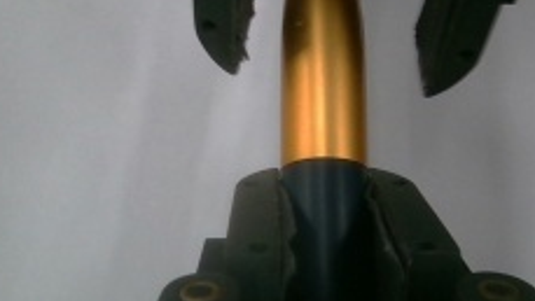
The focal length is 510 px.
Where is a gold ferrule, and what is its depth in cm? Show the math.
Location: (323, 103)
Endpoints: (283, 56), (363, 56)
Apparent span = 363 − 283 = 80 px
Real span ≈ 1.4 cm
Distance from the camera = focal length × real span ÷ apparent span = 510 × 1.4 ÷ 80 = 8.9 cm
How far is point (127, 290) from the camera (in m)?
0.152
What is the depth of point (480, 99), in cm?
18.2
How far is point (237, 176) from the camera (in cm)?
16.7
